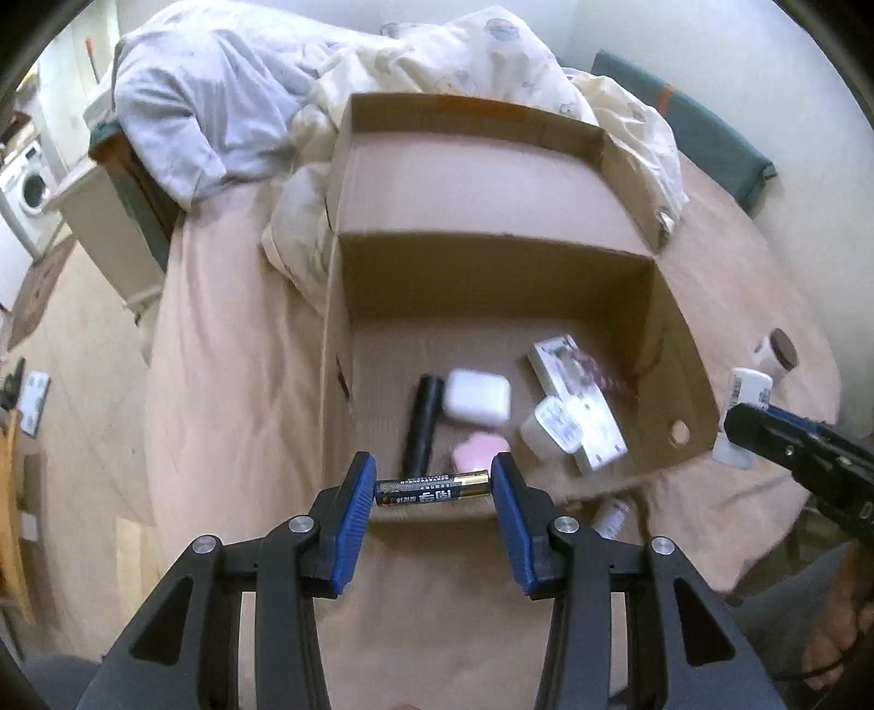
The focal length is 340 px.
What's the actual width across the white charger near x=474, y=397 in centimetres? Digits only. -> 5.4
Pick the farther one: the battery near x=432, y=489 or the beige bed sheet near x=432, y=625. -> beige bed sheet
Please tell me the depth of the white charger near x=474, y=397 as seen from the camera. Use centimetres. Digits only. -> 26.4
